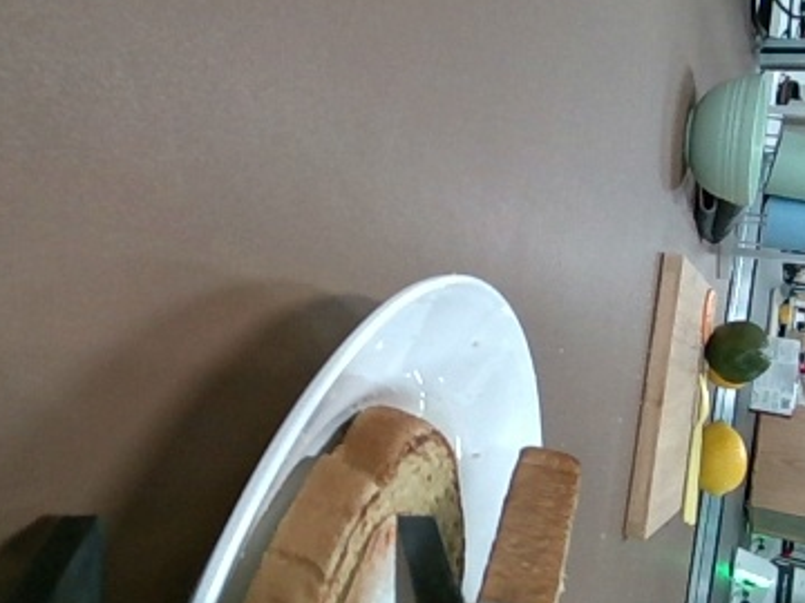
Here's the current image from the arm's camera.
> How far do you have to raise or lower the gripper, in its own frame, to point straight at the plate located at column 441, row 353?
2.1 cm up
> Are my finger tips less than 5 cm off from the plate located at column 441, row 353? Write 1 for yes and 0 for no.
0
